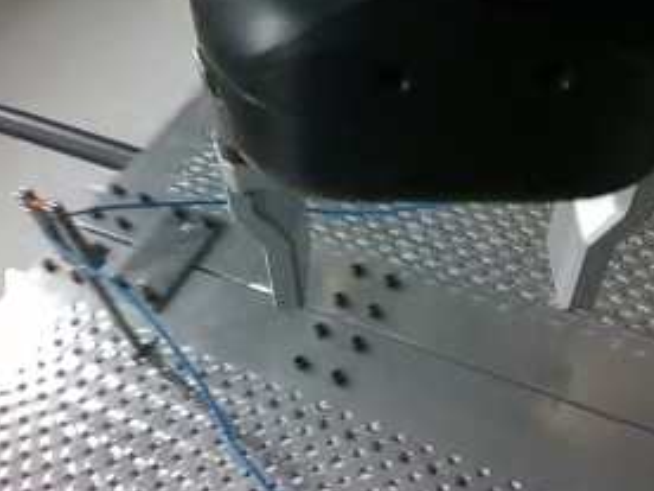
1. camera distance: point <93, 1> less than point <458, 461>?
no
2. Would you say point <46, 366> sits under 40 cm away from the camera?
no
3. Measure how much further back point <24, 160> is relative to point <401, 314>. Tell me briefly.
Close to 129.5 cm.
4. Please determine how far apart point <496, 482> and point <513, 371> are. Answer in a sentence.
That's roughly 8.0 cm.
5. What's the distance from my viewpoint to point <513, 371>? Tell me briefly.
49.6 cm from the camera.
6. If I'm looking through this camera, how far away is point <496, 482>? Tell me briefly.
Close to 45.0 cm.
